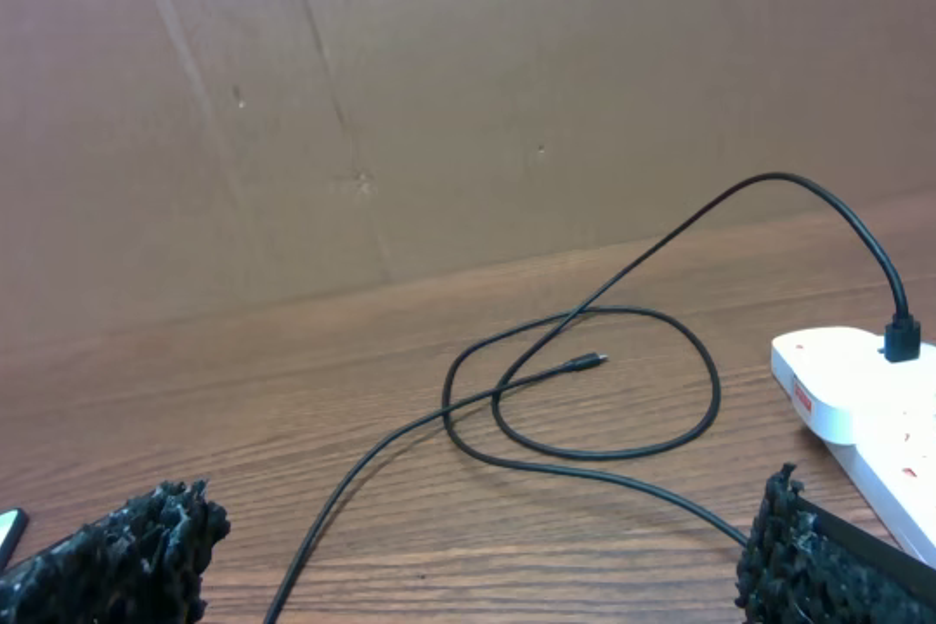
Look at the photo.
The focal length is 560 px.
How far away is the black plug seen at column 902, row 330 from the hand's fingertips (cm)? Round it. approx. 27 cm
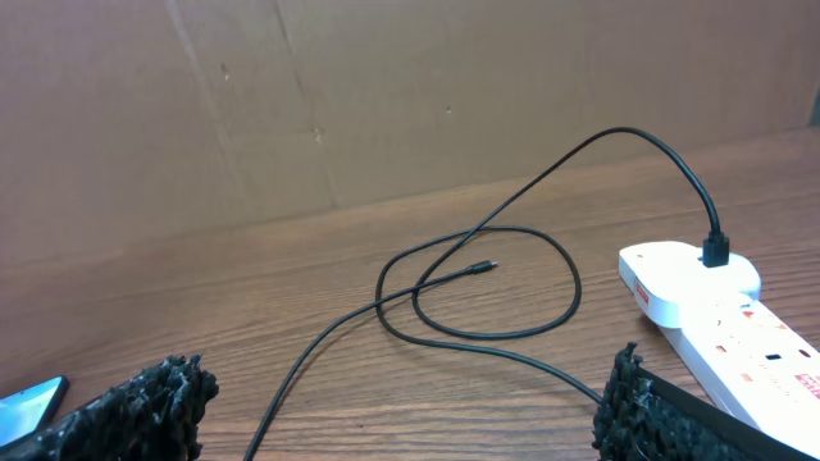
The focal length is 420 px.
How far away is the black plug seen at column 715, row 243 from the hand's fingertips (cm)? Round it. approx. 27 cm
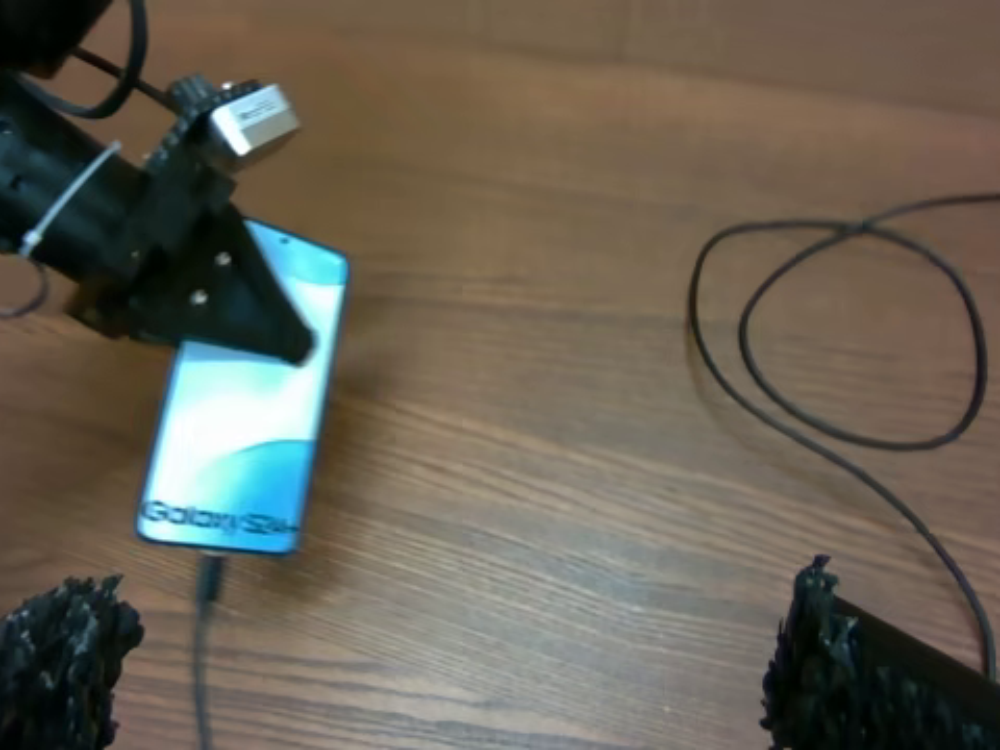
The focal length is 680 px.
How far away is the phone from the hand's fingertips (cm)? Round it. approx. 23 cm
